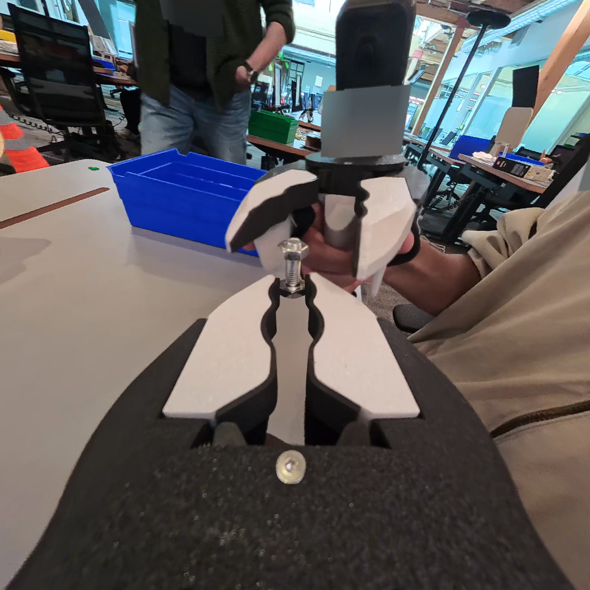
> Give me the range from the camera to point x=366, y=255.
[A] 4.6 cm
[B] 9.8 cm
B
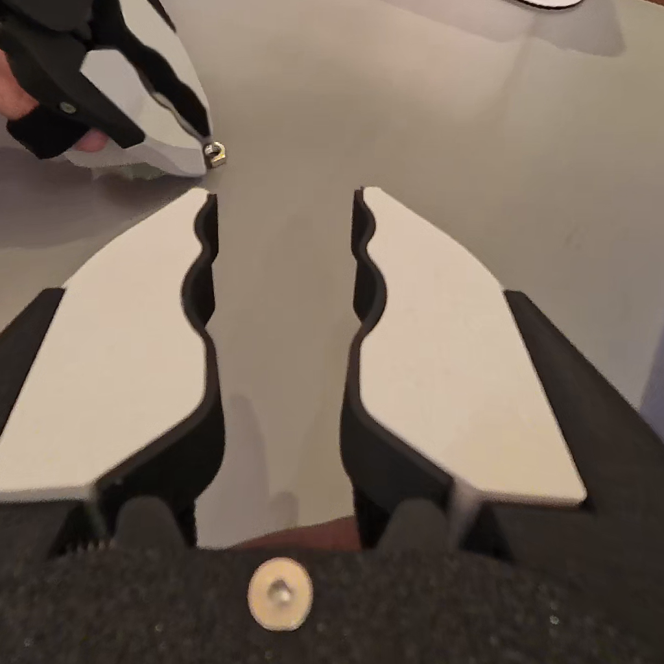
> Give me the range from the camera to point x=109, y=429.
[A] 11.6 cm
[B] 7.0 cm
B
